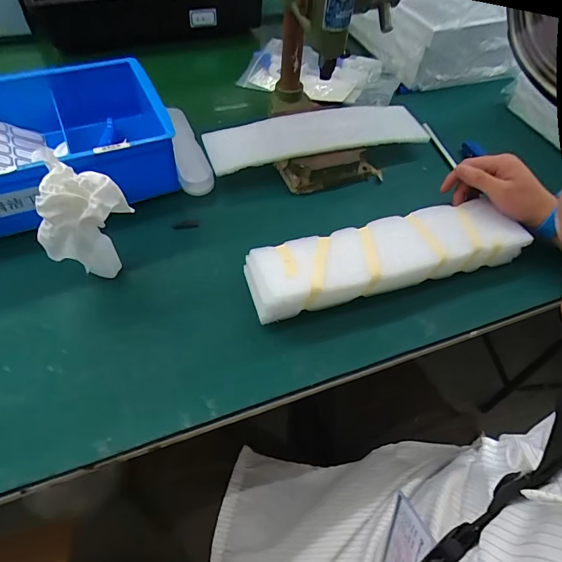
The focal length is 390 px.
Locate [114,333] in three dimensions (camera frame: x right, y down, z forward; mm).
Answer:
(-169, 53, 393)

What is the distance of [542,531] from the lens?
0.545 feet

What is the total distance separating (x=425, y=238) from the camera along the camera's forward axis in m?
0.441

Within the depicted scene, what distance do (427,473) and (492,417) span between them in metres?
0.783

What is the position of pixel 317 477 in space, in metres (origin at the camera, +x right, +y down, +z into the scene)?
(0.049, 0.264, 0.521)

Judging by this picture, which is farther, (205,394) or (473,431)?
(473,431)

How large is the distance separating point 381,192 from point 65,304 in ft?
1.403

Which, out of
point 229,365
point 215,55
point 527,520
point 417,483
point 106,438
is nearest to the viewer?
point 527,520

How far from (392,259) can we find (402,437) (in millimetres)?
255

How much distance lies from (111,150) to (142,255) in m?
0.119

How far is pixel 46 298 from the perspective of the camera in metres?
0.413

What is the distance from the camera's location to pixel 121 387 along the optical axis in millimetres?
366

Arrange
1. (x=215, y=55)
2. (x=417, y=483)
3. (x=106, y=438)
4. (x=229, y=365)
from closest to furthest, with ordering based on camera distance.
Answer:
(x=106, y=438)
(x=229, y=365)
(x=417, y=483)
(x=215, y=55)

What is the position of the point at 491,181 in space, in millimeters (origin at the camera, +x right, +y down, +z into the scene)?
(249, -118, 458)

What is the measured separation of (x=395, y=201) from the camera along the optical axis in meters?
0.555

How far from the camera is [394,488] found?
45.7 cm

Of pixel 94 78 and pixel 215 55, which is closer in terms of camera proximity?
pixel 94 78

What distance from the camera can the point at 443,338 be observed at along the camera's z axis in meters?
0.419

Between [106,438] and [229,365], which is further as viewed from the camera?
[229,365]

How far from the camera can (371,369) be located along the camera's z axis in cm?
39.8

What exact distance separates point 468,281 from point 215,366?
1.017 feet

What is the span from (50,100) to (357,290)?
0.460m

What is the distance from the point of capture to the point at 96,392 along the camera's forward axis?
362 millimetres
